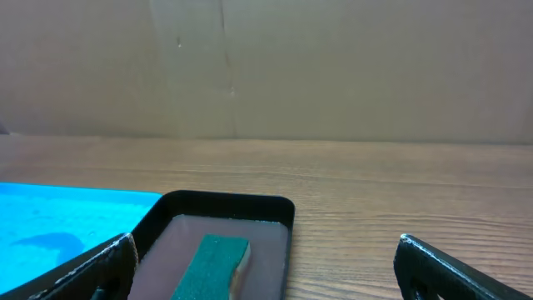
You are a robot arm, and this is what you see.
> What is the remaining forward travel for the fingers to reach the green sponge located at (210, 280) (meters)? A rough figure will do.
0.11
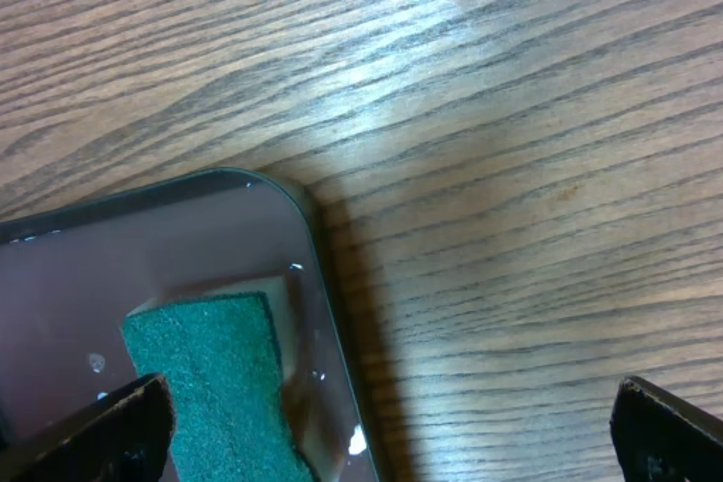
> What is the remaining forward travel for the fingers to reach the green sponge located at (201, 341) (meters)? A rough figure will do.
0.06
